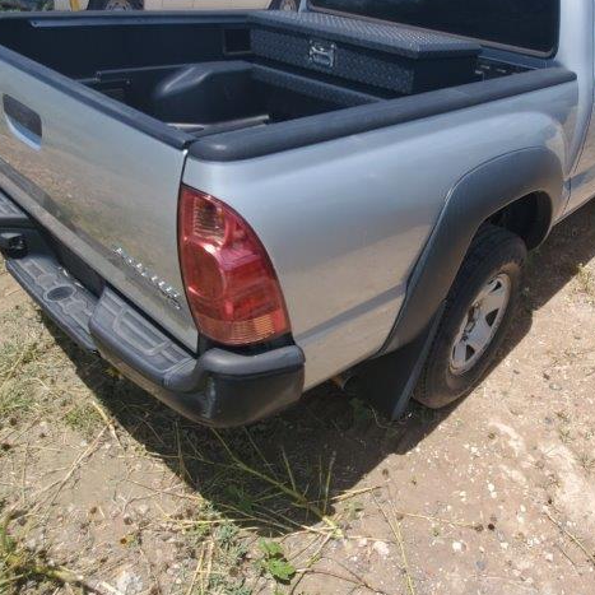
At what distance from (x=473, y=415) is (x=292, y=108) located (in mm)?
1756

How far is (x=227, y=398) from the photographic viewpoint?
165cm

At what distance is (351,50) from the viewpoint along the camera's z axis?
2436 millimetres

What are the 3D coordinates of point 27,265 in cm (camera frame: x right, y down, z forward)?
(-103, -13, 239)

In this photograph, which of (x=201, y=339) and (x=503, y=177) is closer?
(x=201, y=339)

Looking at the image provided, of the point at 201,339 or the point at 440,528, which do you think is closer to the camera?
the point at 201,339

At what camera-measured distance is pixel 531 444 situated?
259 cm

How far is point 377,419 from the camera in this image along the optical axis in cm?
265

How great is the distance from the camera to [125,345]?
1.82 meters

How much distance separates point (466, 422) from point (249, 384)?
1.45 m

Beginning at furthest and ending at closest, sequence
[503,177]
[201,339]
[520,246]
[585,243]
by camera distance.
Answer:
[585,243]
[520,246]
[503,177]
[201,339]

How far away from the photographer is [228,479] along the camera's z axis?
2.41 m

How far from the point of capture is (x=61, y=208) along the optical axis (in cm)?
209

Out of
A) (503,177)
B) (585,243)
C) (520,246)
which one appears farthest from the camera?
(585,243)

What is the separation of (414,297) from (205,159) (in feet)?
2.91

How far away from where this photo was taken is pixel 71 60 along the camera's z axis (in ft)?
9.51

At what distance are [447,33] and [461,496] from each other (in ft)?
7.30

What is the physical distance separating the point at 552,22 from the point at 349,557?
95.1 inches

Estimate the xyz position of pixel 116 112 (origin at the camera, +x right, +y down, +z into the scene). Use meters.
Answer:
(-0.48, -0.50, 1.61)

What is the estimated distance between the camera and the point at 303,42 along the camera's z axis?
2.67m

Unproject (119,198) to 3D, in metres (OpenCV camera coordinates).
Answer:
(-0.49, -0.28, 1.69)

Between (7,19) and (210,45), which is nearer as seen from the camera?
(7,19)

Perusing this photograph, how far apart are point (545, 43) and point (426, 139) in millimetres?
1299
